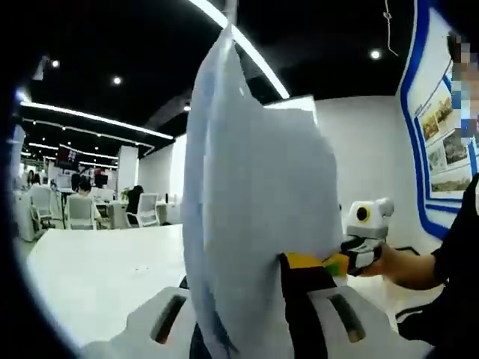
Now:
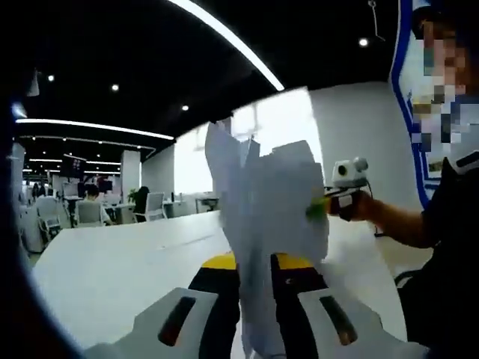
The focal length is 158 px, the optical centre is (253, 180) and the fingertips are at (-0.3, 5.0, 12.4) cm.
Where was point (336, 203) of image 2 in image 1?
[353, 261]
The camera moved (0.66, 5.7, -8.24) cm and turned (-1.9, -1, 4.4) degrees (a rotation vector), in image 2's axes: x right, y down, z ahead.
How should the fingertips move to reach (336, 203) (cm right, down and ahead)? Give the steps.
Same point in image 1: (353, 261)
Lens distortion: too large to triangulate
Estimated depth ≈ 30.4 cm
Right of the camera ≈ 17.8 cm
Down from the camera ≈ 4.9 cm
Offset = (right, down, depth) - fingertips = (17.8, 4.9, 30.4) - (-0.3, 5.0, 12.4) = (18.1, -0.1, 18.0) cm
If I closed now, would that point be between the fingertips? no
